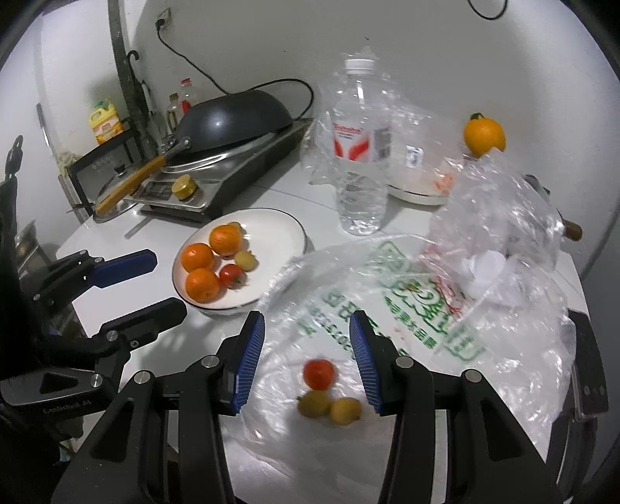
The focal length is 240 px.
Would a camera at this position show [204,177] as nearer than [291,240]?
No

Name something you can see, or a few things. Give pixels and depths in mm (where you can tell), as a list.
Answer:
- black wok [233,117]: 417 mm
- printed clear plastic bag [406,306]
- white plate [278,232]: 322 mm
- red tomato [318,374]: 175 mm
- small yellow fruit [246,260]: 278 mm
- water bottle [360,155]

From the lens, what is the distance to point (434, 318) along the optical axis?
0.710 ft

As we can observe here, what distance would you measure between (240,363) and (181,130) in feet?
1.761

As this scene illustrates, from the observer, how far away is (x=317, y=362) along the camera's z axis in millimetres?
184

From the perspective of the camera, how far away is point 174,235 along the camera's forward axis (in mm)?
387

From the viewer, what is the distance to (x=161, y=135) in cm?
84.4

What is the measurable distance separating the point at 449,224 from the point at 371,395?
217mm

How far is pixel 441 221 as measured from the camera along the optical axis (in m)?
0.233

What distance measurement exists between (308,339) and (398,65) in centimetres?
58.1

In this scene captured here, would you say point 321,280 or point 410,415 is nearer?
point 410,415

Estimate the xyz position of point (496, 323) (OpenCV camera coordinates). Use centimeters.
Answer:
(18.9, 7.1, 17.5)

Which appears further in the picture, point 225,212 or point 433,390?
point 225,212

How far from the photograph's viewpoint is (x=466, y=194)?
0.201 m

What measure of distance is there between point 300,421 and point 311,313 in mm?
112

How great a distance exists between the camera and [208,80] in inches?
24.06

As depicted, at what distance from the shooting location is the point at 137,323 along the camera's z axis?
0.334 feet

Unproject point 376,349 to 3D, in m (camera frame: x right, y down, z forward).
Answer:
(0.027, 0.038, 0.086)
